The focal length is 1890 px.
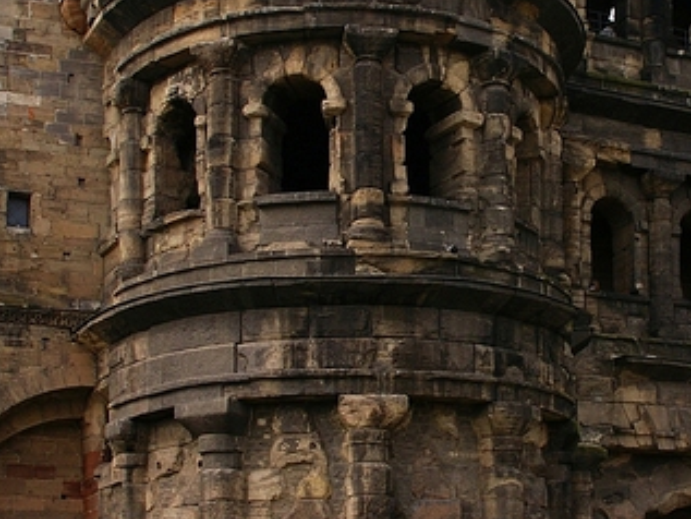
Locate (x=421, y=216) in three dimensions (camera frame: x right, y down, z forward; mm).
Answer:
(913, -508, 22628)

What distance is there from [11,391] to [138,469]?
8.64ft

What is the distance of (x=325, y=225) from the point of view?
73.8 feet

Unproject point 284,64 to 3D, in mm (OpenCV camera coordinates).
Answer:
(-735, -2365, 23023)

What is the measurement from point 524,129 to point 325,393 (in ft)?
15.3

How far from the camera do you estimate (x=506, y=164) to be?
75.8 feet

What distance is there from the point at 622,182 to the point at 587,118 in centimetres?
112

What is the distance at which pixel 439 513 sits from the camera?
865 inches

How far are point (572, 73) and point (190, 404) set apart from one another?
7.81 m

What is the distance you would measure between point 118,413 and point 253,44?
486 cm

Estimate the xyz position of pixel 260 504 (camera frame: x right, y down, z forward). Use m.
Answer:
(-0.97, 2.83, 22.06)

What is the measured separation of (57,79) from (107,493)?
19.8 ft

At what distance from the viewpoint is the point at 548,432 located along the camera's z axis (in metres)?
23.9

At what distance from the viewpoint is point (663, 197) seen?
27.4m

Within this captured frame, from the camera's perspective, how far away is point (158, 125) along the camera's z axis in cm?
2427

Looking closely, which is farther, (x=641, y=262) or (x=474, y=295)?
(x=641, y=262)

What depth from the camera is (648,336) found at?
87.5 feet

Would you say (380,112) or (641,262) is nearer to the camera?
(380,112)

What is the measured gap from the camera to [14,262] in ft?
84.7

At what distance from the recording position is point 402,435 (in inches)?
868
